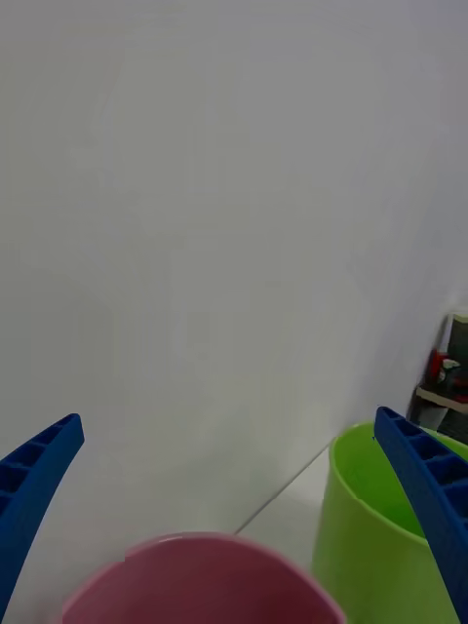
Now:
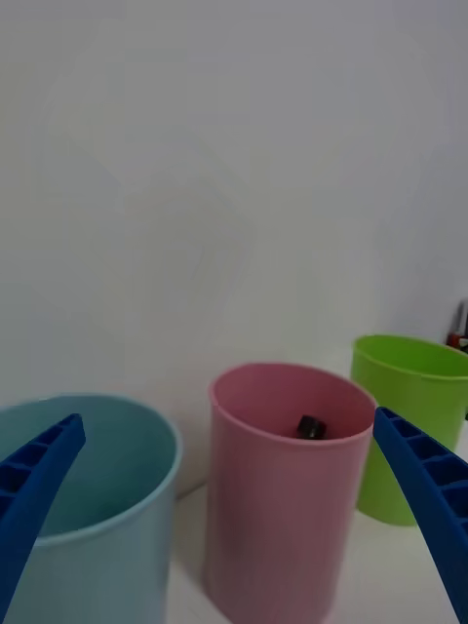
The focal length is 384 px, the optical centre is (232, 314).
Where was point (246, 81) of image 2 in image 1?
[132, 0]
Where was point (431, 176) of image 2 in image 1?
[428, 182]
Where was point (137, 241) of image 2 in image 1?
out of view
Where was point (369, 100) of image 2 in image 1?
[358, 71]
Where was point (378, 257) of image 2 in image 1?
[362, 289]
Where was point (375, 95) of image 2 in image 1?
[368, 63]
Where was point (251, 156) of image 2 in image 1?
[151, 152]
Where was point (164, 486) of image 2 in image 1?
out of view
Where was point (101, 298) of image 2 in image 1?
out of view
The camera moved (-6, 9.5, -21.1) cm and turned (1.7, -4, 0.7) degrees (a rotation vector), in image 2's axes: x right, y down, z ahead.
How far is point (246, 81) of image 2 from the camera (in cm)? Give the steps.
In image 1: (132, 0)
Lens distortion: small
With the camera's turn undone = (132, 0) rotated by (-1.7, 4, -0.7) degrees = (159, 24)
Parallax in x = 159 - 246 = -87 px
Pixels from centre = 159 - 232 = -73 px
Depth = (focal length · move right - pixels from centre · move ahead) / parallax = (384 · (-6) - (-73) · (-21.1)) / (-87) = (-2304 - 1540.3) / (-87) = -3844.3 / (-87) = 44.2 cm
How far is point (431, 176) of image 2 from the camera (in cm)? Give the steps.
In image 1: (428, 182)
Lens distortion: small
With the camera's turn undone = (428, 182) rotated by (-1.7, 4, -0.7) degrees = (459, 187)
Parallax in x = 459 - 431 = 28 px
Pixels from centre = 459 - 232 = 227 px
Depth = (focal length · move right - pixels from centre · move ahead) / parallax = (384 · (-6) - 227 · (-21.1)) / 28 = (-2304 - (-4789.7)) / 28 = 2485.7 / 28 = 88.8 cm
